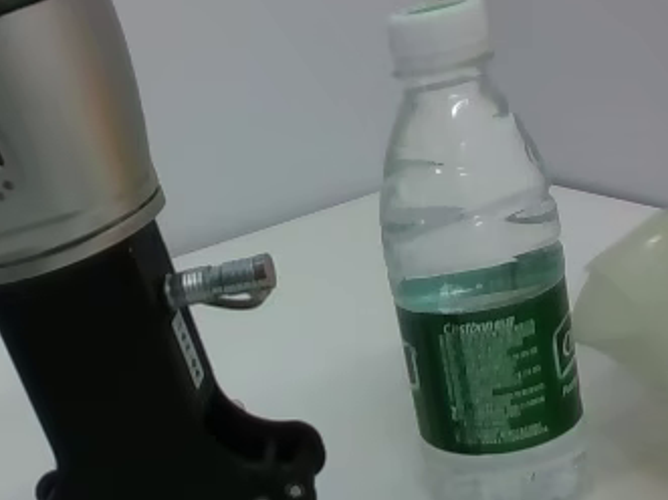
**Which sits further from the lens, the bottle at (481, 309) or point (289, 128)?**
Point (289, 128)

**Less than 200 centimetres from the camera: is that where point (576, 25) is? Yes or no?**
Yes

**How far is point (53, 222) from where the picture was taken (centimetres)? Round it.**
27 centimetres

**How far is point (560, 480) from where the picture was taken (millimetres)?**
434 millimetres

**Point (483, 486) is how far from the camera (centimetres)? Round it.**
43 centimetres

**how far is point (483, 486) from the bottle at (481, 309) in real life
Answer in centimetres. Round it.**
7 centimetres

